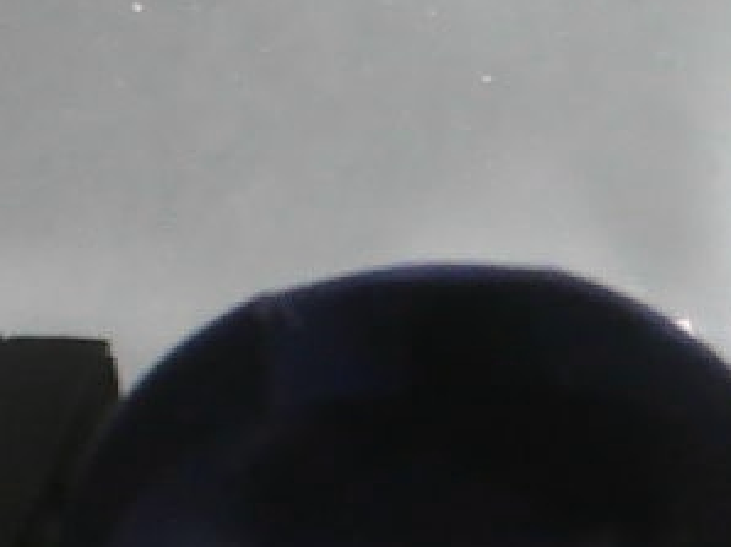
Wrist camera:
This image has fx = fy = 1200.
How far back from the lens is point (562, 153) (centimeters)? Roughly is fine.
14
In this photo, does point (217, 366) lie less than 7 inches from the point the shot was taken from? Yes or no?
Yes.
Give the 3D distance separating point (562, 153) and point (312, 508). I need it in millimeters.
69
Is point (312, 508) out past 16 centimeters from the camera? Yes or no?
No.
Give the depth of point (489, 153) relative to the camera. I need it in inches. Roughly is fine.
6
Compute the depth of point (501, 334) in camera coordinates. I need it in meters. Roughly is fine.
0.08
